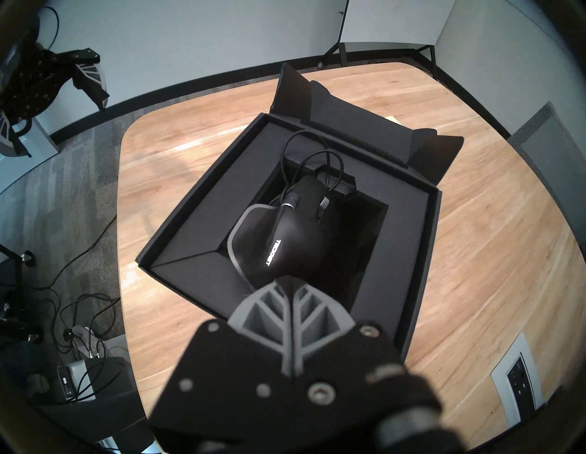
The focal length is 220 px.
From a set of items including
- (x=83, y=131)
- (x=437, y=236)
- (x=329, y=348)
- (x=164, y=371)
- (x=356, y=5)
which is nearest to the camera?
(x=329, y=348)

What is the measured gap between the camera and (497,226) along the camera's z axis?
0.407 m

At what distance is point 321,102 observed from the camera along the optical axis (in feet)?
1.590

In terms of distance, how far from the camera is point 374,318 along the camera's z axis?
17.2 centimetres

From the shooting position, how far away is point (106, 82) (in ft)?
4.038

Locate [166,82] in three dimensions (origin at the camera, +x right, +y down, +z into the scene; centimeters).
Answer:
(-90.6, -102.6, 148.1)

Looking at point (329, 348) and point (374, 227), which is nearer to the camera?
point (329, 348)

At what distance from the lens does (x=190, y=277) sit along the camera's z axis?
17.4cm

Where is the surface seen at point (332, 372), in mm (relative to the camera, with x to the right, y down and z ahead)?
(12, 41, 57)

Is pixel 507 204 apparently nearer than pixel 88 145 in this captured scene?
Yes

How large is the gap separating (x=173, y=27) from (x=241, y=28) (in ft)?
1.529

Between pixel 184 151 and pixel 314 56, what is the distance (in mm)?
1979

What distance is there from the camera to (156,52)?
125.7cm

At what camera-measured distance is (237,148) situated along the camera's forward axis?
9.06 inches

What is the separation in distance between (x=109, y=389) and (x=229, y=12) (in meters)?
1.994

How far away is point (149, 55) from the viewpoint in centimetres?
124.2

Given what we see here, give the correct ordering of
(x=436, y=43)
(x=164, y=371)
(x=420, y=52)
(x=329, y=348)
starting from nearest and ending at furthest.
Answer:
(x=329, y=348) < (x=164, y=371) < (x=436, y=43) < (x=420, y=52)

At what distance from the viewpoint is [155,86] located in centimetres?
146.2

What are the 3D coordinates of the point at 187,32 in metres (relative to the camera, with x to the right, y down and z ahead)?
(-0.668, -1.242, 1.237)

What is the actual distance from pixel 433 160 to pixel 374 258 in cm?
18.0

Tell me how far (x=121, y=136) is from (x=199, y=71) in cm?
74.2

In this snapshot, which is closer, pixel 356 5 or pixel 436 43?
pixel 356 5

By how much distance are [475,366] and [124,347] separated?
1.138 metres
